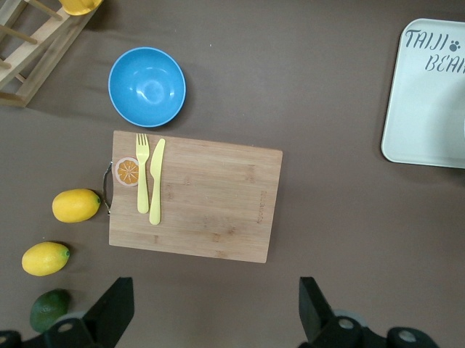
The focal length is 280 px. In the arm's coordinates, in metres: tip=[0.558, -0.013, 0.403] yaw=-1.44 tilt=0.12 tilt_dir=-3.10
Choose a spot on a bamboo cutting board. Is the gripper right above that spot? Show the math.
Bamboo cutting board: at (220, 185)
Going straight down, the gripper lands at: (231, 166)
Offset right in the image: about -0.023 m
Offset up in the image: about -0.038 m
Image right, in the arm's axes = (cos(yaw), sin(yaw)) = (cos(-1.44), sin(-1.44)) = (0.130, -0.991)
Image up, in the arm's axes = (-sin(yaw), cos(yaw)) = (0.991, 0.130)
Move = offset right * image right + offset up * image up = -0.023 * (0.130, -0.991) + (-0.038) * (0.991, 0.130) = (-0.041, 0.018) m
Goal = tip + move = (0.558, -0.013) + (-0.041, 0.018) = (0.517, 0.005) m
Length of the move = sqrt((-0.041)^2 + 0.018^2) = 0.045 m
Lined up (within 0.02 m)? 0.045 >= 0.02, so no
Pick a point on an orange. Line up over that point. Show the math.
Orange: at (126, 167)
Going straight down, the gripper lands at: (231, 166)
Offset right in the image: about -0.206 m
Offset up in the image: about 0.002 m
Image right, in the arm's axes = (cos(yaw), sin(yaw)) = (cos(-1.44), sin(-1.44)) = (0.130, -0.991)
Image up, in the arm's axes = (-sin(yaw), cos(yaw)) = (0.991, 0.130)
Move = offset right * image right + offset up * image up = -0.206 * (0.130, -0.991) + 0.002 * (0.991, 0.130) = (-0.025, 0.204) m
Goal = tip + move = (0.558, -0.013) + (-0.025, 0.204) = (0.533, 0.191) m
Length of the move = sqrt((-0.025)^2 + 0.204^2) = 0.206 m
Lined up before the move (within 0.02 m)? 0.206 >= 0.02, so no
